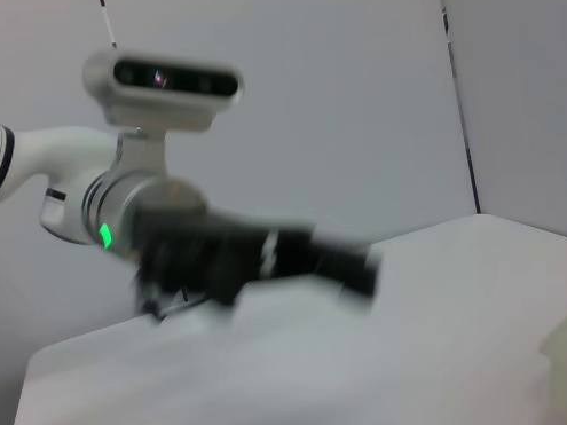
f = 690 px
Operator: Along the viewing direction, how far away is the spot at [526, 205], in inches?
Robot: Approx. 33.6 in.
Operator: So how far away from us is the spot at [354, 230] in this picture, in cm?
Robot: Approx. 93.8 cm.
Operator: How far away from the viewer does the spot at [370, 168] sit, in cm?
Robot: Approx. 92.0 cm.
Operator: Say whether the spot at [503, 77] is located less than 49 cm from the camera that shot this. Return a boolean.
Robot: False
